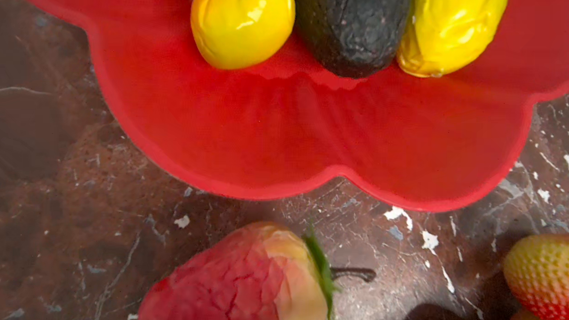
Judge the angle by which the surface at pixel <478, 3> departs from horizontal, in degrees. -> 22 deg.
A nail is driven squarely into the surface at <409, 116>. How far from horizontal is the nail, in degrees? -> 43 deg.
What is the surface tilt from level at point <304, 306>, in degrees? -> 19 deg.
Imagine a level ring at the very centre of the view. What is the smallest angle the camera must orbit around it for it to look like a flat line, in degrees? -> 73 deg.
